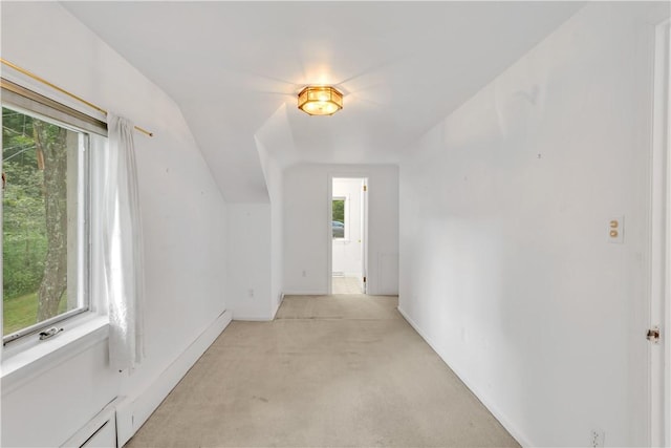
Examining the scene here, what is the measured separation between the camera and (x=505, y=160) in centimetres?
191

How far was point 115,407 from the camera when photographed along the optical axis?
1717mm

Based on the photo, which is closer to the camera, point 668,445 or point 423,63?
point 668,445

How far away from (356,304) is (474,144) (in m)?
3.10

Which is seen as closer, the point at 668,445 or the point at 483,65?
the point at 668,445

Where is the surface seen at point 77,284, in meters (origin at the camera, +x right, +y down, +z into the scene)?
(-1.46, 0.34, 1.70)

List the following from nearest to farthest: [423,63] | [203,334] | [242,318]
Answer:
1. [423,63]
2. [203,334]
3. [242,318]

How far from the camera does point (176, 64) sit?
1826 millimetres

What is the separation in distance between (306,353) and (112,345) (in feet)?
5.57

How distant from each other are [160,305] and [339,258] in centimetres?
511

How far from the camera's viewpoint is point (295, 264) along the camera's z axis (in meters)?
5.33

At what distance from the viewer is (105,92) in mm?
1681

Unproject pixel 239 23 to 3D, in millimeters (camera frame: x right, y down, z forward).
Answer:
(-458, -957, 1441)

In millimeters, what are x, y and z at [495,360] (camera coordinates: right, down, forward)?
(1064, 907, 2008)

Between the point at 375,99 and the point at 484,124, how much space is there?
0.82 meters

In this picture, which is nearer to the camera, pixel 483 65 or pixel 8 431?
pixel 8 431

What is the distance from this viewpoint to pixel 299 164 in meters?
5.23

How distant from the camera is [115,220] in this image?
5.44 feet

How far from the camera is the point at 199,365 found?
270cm

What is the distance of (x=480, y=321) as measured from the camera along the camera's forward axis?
2.19 metres

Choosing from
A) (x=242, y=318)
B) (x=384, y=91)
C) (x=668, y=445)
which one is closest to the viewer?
(x=668, y=445)

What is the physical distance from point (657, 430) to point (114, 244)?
98.9 inches

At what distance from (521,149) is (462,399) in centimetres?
177
